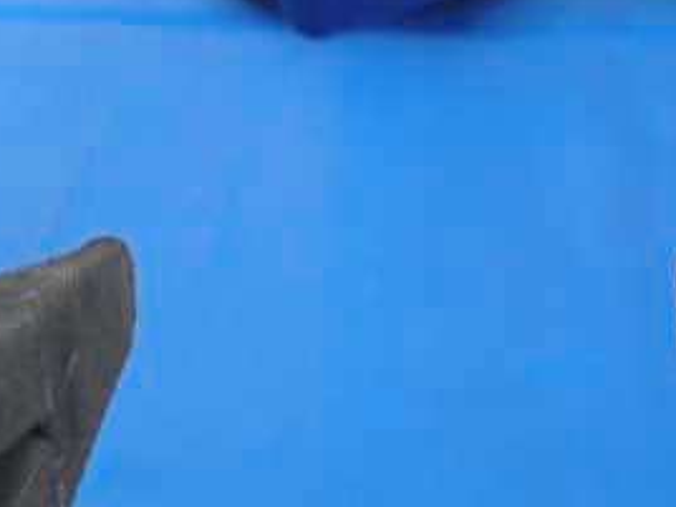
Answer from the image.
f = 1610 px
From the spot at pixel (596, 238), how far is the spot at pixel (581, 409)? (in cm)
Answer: 7
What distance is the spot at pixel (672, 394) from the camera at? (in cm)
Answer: 49
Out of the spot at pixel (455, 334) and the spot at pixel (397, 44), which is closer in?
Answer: spot at pixel (455, 334)
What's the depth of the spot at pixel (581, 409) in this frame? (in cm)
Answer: 48
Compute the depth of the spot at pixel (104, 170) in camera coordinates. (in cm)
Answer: 54
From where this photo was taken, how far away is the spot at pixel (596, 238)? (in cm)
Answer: 53
